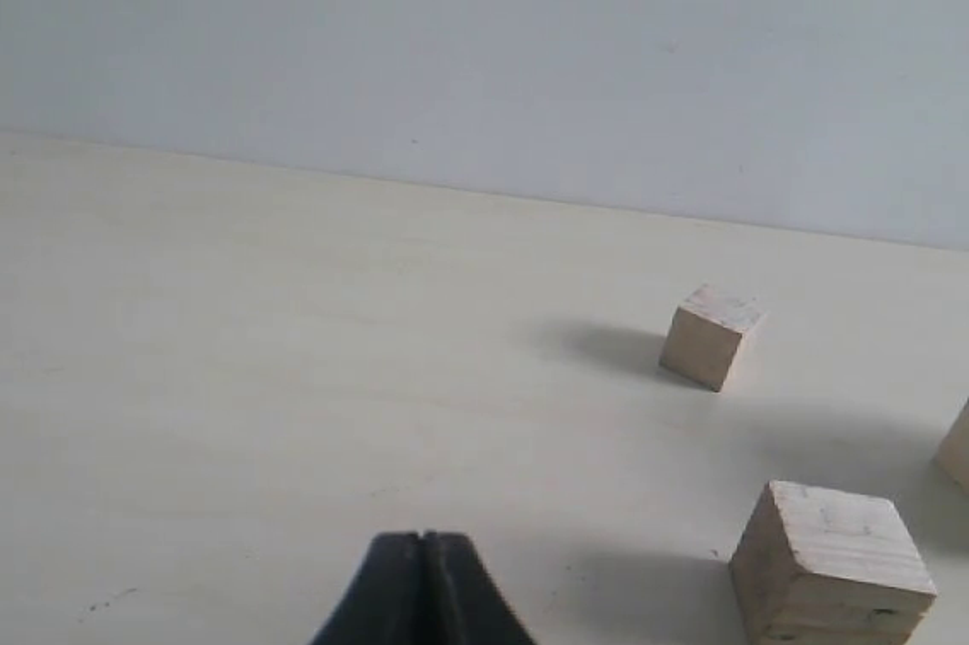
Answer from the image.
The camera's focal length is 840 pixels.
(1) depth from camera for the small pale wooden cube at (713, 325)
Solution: 45.9 cm
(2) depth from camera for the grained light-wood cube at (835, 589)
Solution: 30.4 cm
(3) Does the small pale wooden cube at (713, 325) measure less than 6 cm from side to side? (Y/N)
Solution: Y
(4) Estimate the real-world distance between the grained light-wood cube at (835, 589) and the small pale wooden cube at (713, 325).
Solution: 18.7 cm
